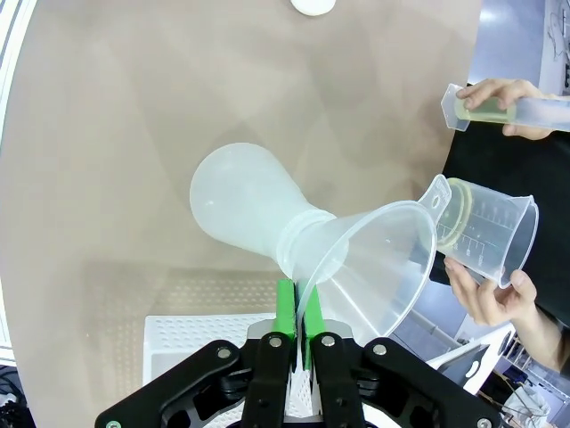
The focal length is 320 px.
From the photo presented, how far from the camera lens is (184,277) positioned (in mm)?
344

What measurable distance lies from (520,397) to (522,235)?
4.75 meters

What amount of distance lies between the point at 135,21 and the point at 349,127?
0.882 ft

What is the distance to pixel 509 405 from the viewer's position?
321.2cm

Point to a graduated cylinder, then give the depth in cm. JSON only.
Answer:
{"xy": [508, 110], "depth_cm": 31.5}

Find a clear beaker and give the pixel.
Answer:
(484, 231)

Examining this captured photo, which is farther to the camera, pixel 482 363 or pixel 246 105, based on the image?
pixel 482 363

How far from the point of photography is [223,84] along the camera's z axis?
294 millimetres

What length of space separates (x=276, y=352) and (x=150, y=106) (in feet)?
0.84

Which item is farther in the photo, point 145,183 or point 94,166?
point 145,183

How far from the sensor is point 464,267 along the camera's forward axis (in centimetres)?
33.8

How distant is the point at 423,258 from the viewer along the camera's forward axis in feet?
0.55

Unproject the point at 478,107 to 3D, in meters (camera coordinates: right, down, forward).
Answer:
(0.248, -0.147, 0.353)

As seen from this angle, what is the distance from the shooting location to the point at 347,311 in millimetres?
179

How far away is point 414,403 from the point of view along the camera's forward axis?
0.269ft

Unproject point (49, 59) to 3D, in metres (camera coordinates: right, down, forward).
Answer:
(-0.211, -0.143, 0.204)

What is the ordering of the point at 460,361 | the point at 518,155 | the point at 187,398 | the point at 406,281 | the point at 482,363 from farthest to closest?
the point at 482,363
the point at 460,361
the point at 518,155
the point at 406,281
the point at 187,398

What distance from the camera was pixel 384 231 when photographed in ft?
0.55

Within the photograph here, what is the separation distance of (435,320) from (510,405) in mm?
2438

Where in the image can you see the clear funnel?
(374, 262)
